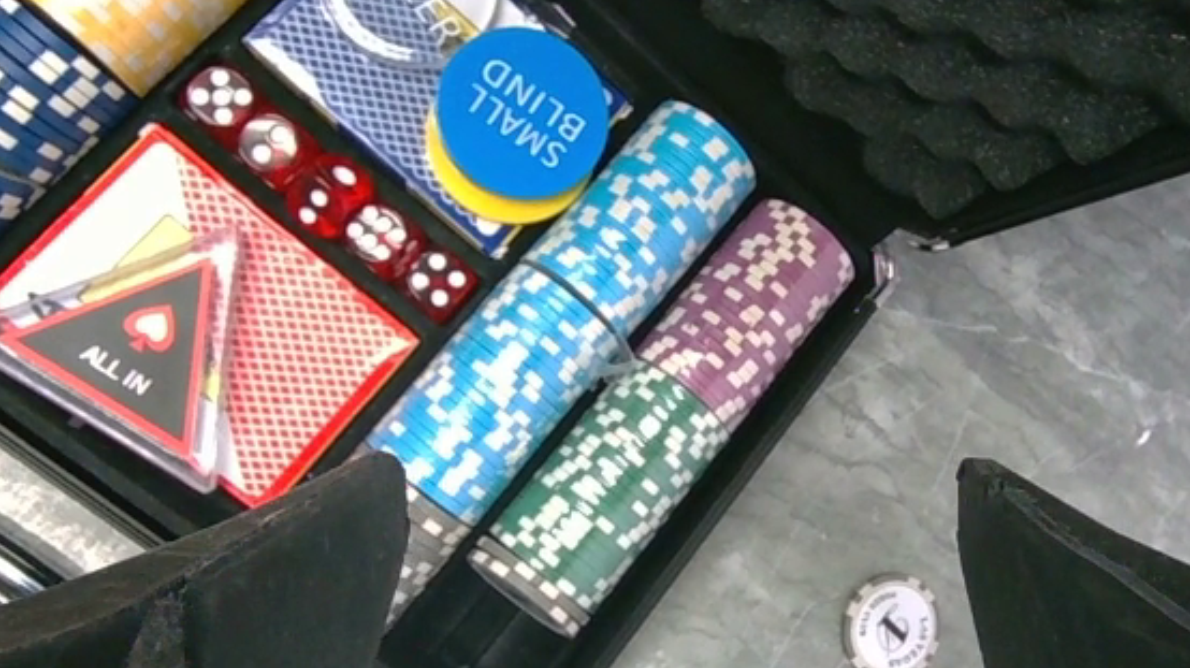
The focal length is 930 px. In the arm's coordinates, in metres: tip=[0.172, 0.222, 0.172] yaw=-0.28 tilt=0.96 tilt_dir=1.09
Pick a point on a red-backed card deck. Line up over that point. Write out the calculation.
Red-backed card deck: at (318, 346)
Where the gripper would land: (577, 450)
Gap right in the picture ≈ -0.072 m
Gap up in the picture ≈ 0.029 m
Picture right, in the arm's axes = (cos(yaw), sin(yaw)) = (cos(-0.28), sin(-0.28)) = (0.961, -0.276)
Picture up, in the arm's axes = (-sin(yaw), cos(yaw)) = (0.276, 0.961)
Move = gap right · picture right + gap up · picture up = -0.072 · (0.961, -0.276) + 0.029 · (0.276, 0.961) = (-0.061, 0.048) m
New position = tip + move = (0.172, 0.222) + (-0.061, 0.048) = (0.111, 0.270) m
Length of the move = √((-0.061)² + 0.048²) = 0.078 m
Lined up already (within 0.02 m)? 0.078 ≥ 0.02, so no
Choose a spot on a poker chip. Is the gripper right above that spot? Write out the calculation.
Poker chip: at (888, 619)
Where the gripper would land: (577, 450)
Gap right in the picture ≈ 0.119 m
Gap up in the picture ≈ -0.064 m
Picture right, in the arm's axes = (cos(yaw), sin(yaw)) = (cos(-0.28), sin(-0.28)) = (0.961, -0.276)
Picture up, in the arm's axes = (-sin(yaw), cos(yaw)) = (0.276, 0.961)
Move = gap right · picture right + gap up · picture up = 0.119 · (0.961, -0.276) + (-0.064) · (0.276, 0.961) = (0.097, -0.094) m
New position = tip + move = (0.172, 0.222) + (0.097, -0.094) = (0.269, 0.128) m
Length of the move = √(0.097² + (-0.094)²) = 0.135 m
Lined up (within 0.02 m)? 0.135 ≥ 0.02, so no
